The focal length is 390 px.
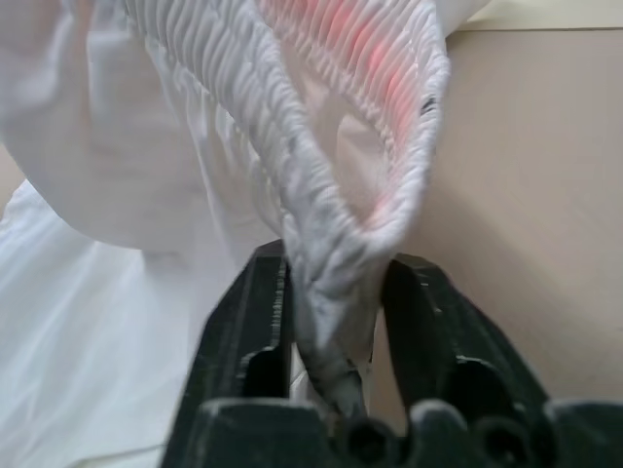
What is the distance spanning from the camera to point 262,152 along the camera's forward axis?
0.07 metres

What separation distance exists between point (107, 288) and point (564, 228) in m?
0.20

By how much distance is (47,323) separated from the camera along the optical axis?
20.1 centimetres

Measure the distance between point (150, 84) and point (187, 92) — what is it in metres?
0.01

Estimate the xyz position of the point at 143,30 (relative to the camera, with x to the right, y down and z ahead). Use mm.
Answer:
(-40, -48, 93)

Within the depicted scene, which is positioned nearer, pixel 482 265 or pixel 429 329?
pixel 429 329

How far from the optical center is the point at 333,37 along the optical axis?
0.11 m

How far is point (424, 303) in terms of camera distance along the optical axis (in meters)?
0.07

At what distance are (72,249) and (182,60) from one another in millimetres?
170

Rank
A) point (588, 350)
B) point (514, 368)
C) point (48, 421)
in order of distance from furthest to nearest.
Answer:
point (48, 421), point (588, 350), point (514, 368)

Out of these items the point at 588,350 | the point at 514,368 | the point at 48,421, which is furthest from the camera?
the point at 48,421

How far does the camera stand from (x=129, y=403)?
153 mm

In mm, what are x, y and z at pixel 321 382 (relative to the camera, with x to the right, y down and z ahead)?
(2, 29, 73)

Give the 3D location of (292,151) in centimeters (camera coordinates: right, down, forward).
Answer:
(-0.3, -1.4, 6.7)

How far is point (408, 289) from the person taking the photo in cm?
7.2

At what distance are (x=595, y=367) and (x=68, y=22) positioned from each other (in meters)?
0.17

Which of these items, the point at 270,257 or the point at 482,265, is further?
the point at 482,265

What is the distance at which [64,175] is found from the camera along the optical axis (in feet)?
0.44

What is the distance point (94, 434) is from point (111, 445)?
0.01 meters

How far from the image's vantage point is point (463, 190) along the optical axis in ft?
0.55

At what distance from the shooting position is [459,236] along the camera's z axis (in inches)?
5.99

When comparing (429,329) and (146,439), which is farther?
(146,439)

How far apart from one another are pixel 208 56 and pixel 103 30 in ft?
0.13
